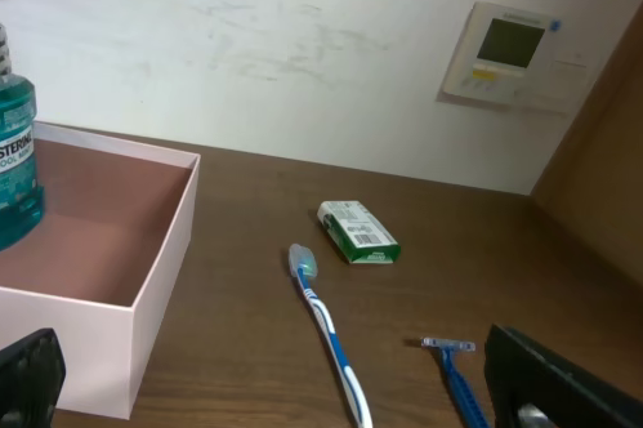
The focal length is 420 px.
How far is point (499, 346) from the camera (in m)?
0.09
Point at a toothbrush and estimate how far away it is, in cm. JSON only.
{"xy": [302, 259], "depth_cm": 39.6}
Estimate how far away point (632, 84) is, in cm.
58.3
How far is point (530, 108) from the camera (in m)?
0.63
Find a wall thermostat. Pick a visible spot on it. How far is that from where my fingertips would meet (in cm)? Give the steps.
Where the fingertips would meet: pixel (261, 351), depth ≈ 9.5 cm
Wall thermostat: pixel (503, 58), depth ≈ 58.7 cm
Ahead = object depth - fingertip depth = 58.7 - 9.5 = 49.2 cm
Right of the fingertips ≈ 34.0 cm
Down from the fingertips ≈ -23.2 cm
Straight-line distance = √(ahead² + right² + down²) = √(49.2² + 34.0² + (-23.2)²) = 64.1 cm
